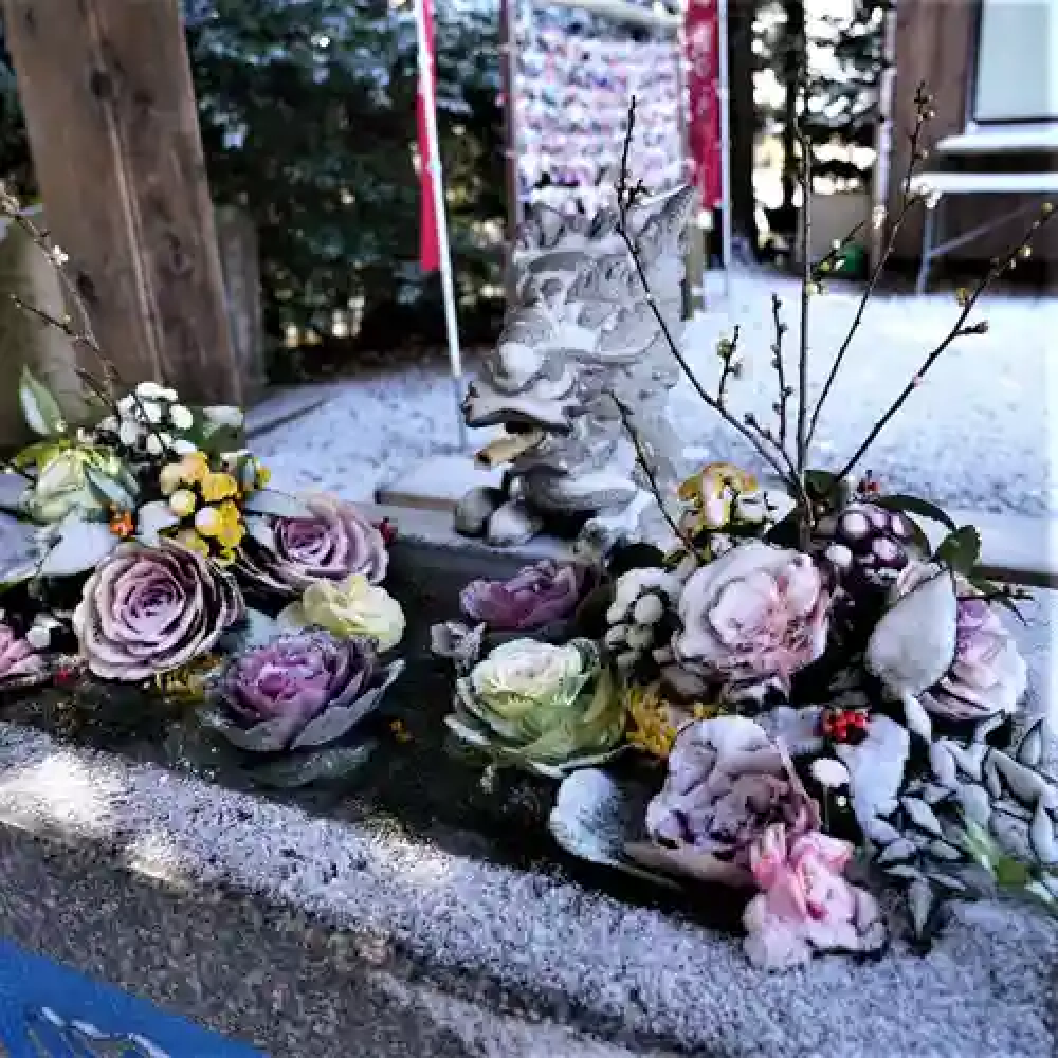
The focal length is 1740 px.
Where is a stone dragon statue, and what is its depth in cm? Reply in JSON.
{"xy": [582, 375], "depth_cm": 149.4}
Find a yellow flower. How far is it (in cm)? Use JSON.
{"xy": [348, 610], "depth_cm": 138.5}
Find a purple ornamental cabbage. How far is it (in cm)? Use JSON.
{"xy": [301, 690], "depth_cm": 126.0}
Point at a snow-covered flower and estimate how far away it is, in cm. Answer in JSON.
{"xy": [722, 800], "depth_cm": 111.3}
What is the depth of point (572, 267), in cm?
149.2
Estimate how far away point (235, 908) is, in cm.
114.1
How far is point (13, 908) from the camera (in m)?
1.262
